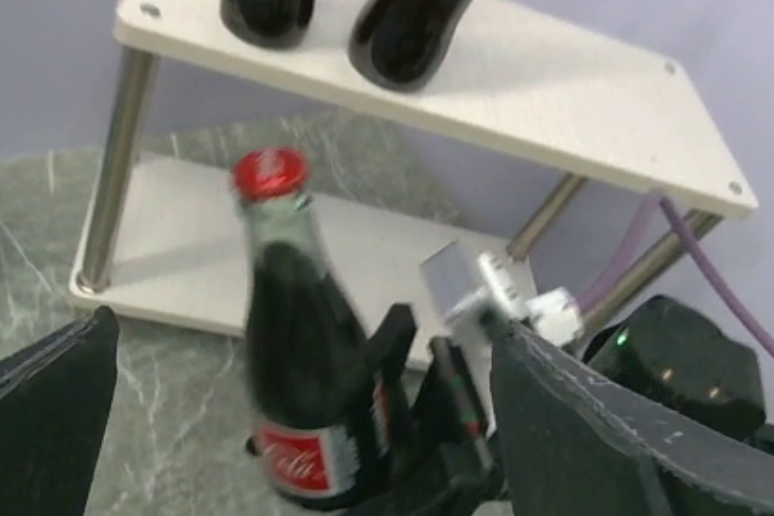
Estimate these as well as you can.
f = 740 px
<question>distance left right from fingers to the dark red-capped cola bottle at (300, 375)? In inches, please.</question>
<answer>Should be 0.3 in left.</answer>
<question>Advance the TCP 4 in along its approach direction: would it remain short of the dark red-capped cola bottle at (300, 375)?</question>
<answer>No</answer>
